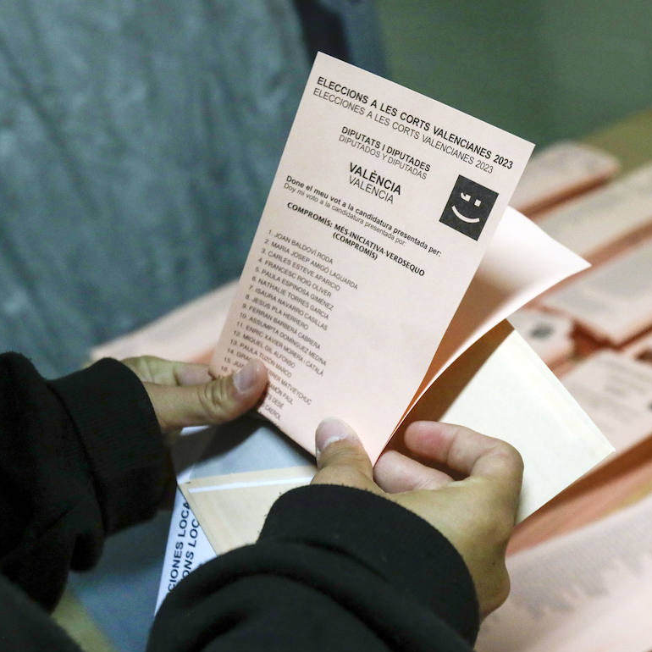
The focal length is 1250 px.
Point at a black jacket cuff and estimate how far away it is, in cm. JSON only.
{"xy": [381, 545], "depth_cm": 45.1}
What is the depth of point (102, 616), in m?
0.653
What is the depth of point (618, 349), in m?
0.877
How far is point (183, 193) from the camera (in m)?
1.213
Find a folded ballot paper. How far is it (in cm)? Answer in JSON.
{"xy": [391, 296], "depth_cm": 51.7}
